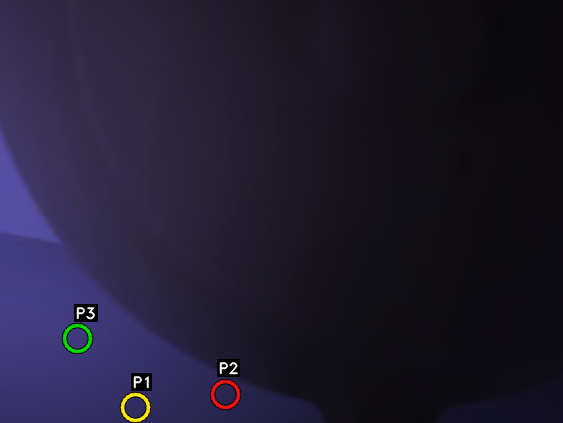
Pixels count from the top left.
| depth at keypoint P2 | 427 millimetres |
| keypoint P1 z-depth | 421 millimetres |
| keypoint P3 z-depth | 407 millimetres |
